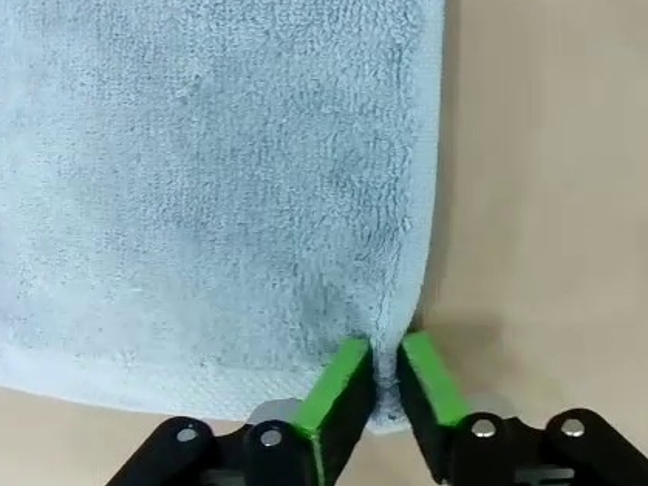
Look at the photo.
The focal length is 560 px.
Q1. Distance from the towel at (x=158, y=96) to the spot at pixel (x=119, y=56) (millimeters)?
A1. 16

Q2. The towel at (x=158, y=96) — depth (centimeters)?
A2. 13.8

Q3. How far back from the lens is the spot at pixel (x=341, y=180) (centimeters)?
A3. 14.1

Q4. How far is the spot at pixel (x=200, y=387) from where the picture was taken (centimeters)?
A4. 16.5

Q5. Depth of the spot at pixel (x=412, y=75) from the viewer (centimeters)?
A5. 13.1

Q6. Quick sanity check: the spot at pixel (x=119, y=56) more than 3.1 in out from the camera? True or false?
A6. True.

